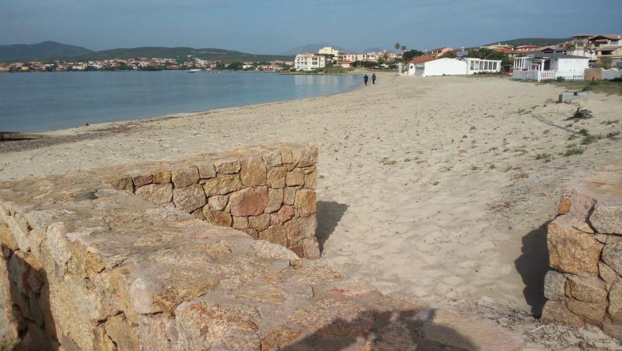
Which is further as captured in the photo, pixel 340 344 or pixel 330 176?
pixel 330 176

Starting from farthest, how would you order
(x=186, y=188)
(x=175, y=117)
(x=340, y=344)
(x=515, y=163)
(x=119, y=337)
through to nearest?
1. (x=175, y=117)
2. (x=515, y=163)
3. (x=186, y=188)
4. (x=119, y=337)
5. (x=340, y=344)

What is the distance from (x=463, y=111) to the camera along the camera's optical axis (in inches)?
573

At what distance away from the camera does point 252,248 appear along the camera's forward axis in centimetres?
291

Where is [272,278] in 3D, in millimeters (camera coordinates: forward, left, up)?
(2480, 221, -599)

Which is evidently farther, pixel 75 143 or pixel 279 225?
pixel 75 143

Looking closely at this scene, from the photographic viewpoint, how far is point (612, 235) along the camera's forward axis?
3.10 metres

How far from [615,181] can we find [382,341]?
3.04 m

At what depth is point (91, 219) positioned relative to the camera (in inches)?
120

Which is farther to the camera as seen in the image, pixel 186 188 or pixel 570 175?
pixel 570 175

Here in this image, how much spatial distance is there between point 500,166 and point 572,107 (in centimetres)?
584

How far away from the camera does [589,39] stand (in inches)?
3098

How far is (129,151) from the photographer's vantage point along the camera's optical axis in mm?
12336

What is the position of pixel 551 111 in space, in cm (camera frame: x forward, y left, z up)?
(1176, -662, 176)

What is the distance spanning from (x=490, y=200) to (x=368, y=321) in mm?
4610

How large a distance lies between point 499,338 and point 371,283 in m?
2.62

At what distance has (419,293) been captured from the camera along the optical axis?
4305mm

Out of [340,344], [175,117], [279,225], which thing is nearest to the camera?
[340,344]

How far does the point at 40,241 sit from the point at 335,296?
7.02ft

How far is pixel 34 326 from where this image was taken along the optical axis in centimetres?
359

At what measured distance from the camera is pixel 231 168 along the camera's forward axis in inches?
178

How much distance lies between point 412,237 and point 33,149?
12.9 metres

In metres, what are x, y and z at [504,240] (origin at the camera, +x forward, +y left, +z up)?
(4.96, -2.25, -0.75)
